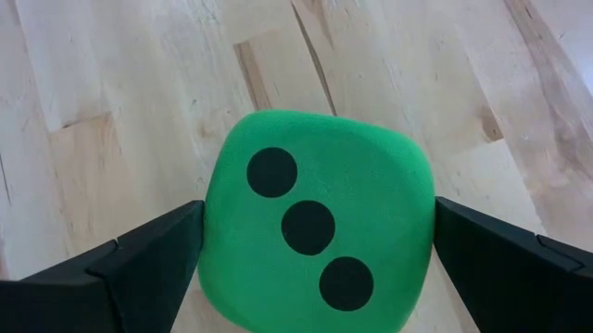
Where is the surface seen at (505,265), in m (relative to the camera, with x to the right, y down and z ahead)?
(0.052, 0.025, 0.073)

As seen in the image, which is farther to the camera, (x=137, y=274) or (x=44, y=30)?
(x=44, y=30)

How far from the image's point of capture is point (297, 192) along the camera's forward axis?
9.9 cm

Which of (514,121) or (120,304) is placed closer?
(120,304)

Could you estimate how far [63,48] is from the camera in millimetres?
197

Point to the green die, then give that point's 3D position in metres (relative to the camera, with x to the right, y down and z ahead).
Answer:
(315,222), at (0.007, 0.019, 0.099)

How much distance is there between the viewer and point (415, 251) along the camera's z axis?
9.7 centimetres

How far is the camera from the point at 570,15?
0.584 ft

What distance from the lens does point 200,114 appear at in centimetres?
18.7

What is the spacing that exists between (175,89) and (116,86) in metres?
0.04

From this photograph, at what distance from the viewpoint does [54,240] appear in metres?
0.19

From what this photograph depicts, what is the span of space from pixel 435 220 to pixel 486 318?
3.1 cm

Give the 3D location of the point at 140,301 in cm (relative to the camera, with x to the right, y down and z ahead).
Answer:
(-3.6, 3.2, 6.9)

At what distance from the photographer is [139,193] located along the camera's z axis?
185 mm

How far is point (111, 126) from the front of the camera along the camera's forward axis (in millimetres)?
190

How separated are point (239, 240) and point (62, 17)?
20.9cm

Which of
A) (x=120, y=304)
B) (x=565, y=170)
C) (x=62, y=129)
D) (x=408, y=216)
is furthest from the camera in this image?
(x=62, y=129)

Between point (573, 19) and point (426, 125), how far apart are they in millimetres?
107
